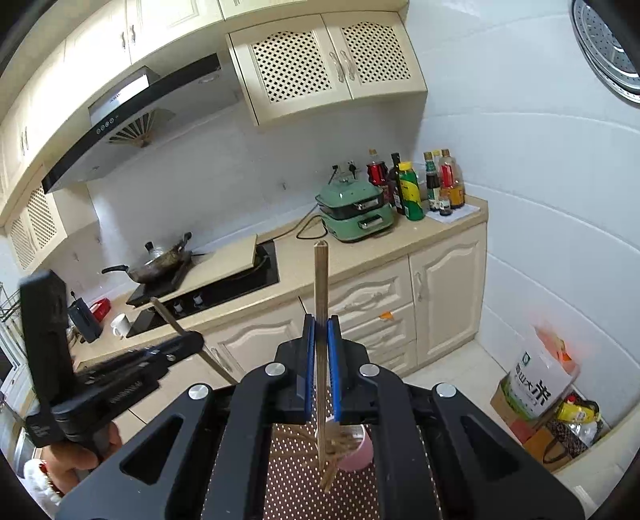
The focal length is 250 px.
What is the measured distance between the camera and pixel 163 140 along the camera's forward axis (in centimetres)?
96.3

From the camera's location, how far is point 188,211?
1.141 meters

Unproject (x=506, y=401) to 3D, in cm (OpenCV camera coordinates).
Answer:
(78.2, 58.4, 67.5)

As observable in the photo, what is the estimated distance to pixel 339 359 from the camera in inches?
3.34

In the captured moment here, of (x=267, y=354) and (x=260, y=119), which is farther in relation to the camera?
(x=267, y=354)

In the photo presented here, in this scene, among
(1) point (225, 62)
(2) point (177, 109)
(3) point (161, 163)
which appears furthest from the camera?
(3) point (161, 163)

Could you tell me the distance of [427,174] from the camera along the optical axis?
35.85 inches

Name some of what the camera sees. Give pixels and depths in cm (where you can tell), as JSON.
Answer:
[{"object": "brown polka-dot cloth", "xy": [296, 480]}, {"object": "pink cup", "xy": [358, 450], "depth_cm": 27.8}, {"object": "rice bag", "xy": [536, 384]}, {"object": "lighter wooden chopstick", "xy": [321, 280], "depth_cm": 10.6}]

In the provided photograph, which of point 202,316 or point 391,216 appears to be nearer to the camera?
point 202,316

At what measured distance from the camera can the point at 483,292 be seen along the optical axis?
3.282 feet

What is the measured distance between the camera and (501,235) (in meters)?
0.782

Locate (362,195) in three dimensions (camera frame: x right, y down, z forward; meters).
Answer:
(0.154, -0.233, 0.851)

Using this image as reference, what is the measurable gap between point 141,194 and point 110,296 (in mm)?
772

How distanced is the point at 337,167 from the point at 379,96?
436 millimetres

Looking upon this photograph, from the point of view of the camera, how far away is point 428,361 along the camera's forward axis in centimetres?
113.1

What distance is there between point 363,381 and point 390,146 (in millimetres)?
1345

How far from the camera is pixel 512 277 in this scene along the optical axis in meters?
0.779

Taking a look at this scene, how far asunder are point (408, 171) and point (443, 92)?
39.9 cm
